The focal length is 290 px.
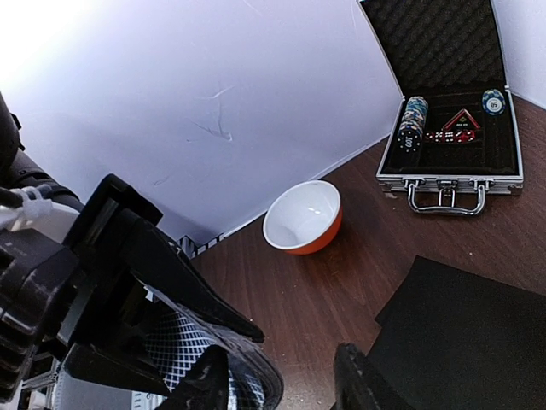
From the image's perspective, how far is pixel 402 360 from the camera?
0.235 meters

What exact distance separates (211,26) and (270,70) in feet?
0.411

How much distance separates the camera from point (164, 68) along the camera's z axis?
0.416m

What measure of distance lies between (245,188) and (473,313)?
0.457m

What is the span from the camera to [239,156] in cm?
53.6

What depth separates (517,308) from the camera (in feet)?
0.661

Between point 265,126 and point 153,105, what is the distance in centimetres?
20.4

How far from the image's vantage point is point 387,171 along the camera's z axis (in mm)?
384

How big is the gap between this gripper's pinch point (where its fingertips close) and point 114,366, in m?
0.074

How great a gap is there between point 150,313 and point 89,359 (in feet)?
0.160

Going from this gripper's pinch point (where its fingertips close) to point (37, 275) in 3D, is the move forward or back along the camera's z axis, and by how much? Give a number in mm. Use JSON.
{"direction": "back", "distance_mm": 50}

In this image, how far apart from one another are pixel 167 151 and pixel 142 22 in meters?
0.236

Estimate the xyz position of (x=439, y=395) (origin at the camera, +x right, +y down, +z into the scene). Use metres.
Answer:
(0.148, 0.175, 0.194)

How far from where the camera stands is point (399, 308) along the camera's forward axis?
0.272 m

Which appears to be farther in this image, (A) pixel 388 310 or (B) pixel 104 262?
(A) pixel 388 310

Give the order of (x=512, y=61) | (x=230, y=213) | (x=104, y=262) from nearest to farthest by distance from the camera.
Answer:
(x=104, y=262), (x=512, y=61), (x=230, y=213)

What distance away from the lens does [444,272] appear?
0.885 ft

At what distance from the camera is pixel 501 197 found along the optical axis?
0.290m

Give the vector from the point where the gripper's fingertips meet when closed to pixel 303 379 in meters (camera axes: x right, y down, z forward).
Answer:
(0.028, 0.144, 0.193)

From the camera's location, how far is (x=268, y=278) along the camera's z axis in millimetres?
419

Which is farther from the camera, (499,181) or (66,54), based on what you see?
(66,54)

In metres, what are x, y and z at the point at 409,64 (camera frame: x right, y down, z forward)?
(0.227, -0.238, 0.424)

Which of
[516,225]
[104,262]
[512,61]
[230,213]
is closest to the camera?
[104,262]

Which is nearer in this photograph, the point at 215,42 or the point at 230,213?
the point at 215,42

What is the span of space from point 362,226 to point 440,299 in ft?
0.525

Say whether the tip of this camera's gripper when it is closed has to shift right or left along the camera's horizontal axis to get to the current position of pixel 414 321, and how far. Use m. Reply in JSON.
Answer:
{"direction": "right", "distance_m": 0.137}

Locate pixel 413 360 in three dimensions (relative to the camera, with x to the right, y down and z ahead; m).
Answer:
(0.131, 0.151, 0.229)
